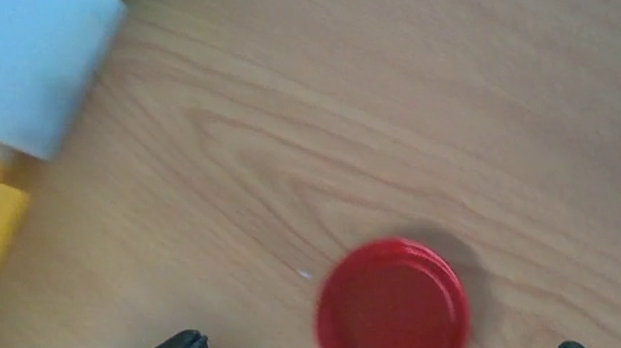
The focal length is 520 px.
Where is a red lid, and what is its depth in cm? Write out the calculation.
Pixel: (392, 308)
Endpoints: (317, 318), (469, 318)
Span in the image = 469 − 317 = 152 px
Physical span ≈ 6.5 cm
Depth = focal length × physical span / span in the image = 520 × 6.5 / 152 = 22.2 cm
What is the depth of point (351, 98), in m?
0.26
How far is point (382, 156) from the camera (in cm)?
24.8
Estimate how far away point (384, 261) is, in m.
0.23
